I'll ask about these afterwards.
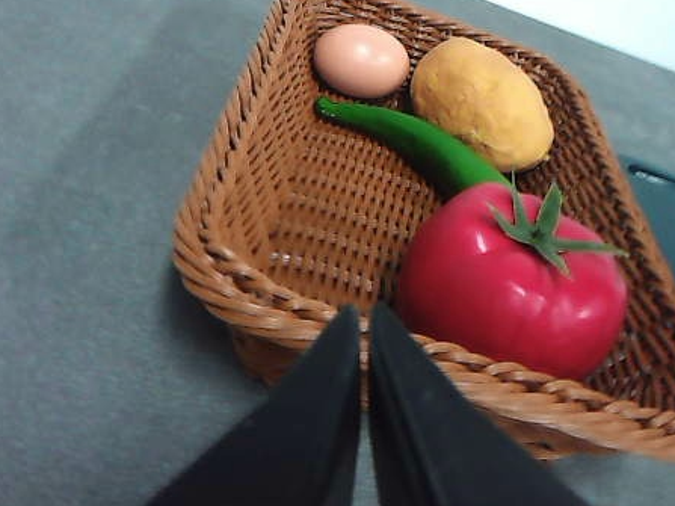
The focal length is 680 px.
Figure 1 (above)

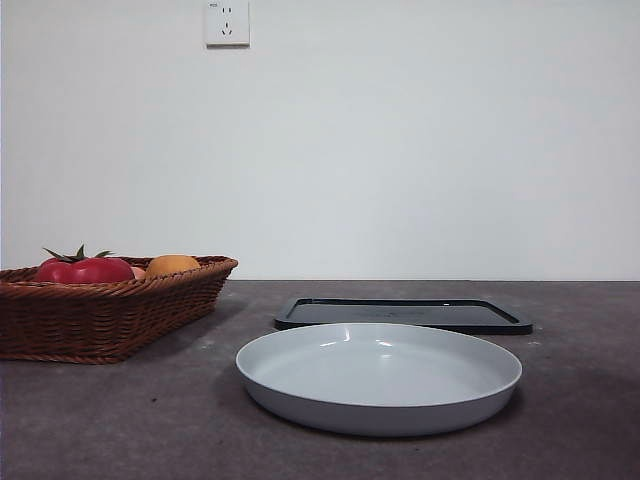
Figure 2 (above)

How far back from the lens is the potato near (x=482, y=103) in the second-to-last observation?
around 371 millimeters
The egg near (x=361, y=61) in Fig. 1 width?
around 58 millimeters
